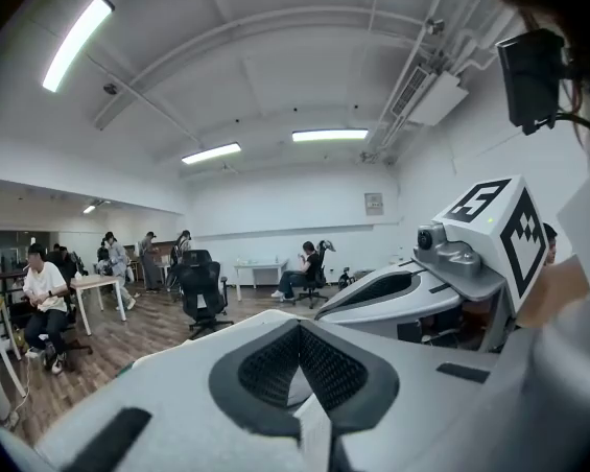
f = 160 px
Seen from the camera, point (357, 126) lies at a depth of 2.55 m.
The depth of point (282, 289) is 2.83 m.
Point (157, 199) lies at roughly 3.04 m from the camera.
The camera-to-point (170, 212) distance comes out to 3.60 m.
